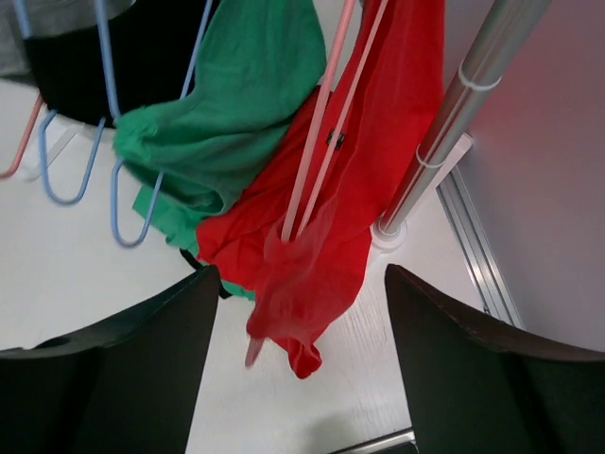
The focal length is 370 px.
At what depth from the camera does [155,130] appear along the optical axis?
0.722ft

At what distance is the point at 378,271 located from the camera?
20.10 inches

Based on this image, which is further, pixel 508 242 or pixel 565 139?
pixel 508 242

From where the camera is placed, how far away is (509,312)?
1.697ft

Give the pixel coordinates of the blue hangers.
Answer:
[114, 197]

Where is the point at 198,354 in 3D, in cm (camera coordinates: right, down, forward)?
(-3.6, 4.2, 12.5)

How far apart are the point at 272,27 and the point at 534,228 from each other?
1.256 feet

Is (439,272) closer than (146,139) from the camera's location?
No

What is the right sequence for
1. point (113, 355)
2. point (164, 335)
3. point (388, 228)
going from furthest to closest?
point (388, 228), point (164, 335), point (113, 355)

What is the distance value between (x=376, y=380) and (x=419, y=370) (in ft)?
1.33

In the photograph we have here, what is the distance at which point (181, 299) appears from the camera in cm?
10.9

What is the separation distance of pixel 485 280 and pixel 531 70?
276 mm

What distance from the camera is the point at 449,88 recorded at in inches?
8.05

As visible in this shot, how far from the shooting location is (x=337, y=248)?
1.502ft

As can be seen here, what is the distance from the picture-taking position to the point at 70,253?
0.53 m

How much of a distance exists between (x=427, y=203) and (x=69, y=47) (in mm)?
453

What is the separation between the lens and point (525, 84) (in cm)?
39.3

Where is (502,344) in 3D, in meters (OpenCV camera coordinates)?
(0.040, 0.023, 0.073)
